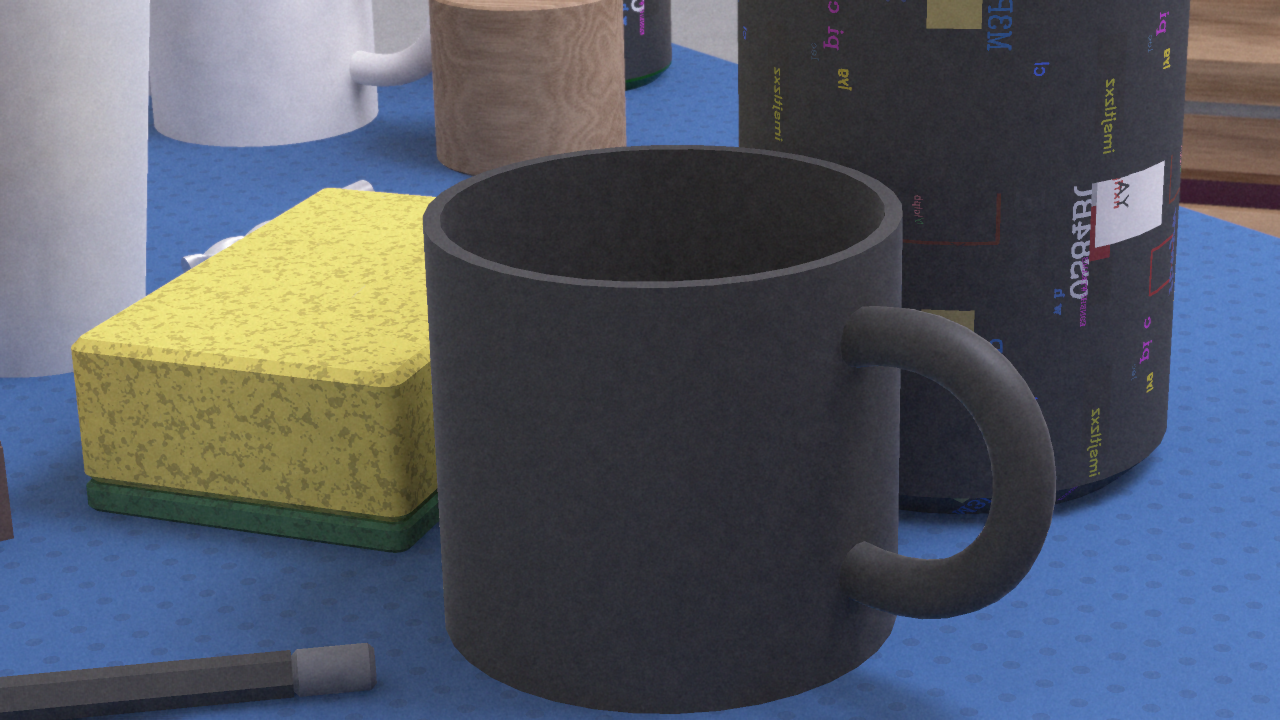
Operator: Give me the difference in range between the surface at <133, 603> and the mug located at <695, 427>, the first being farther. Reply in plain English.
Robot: Close to 6.2 cm.
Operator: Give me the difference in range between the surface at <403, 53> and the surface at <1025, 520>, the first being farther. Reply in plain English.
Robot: Close to 35.9 cm.
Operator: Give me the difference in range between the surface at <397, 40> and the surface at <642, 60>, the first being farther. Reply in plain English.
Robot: Close to 305.0 cm.
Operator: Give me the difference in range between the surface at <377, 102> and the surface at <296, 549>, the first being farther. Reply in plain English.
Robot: Close to 30.5 cm.
